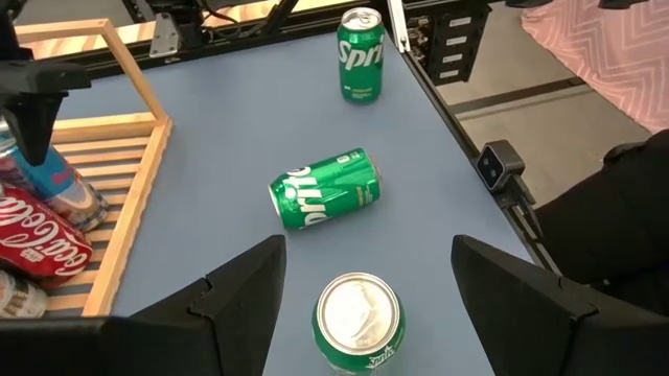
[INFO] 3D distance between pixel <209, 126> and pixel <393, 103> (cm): 30
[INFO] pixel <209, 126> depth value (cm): 53
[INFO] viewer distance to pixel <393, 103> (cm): 55
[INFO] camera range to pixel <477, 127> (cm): 179
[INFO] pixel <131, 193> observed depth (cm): 43
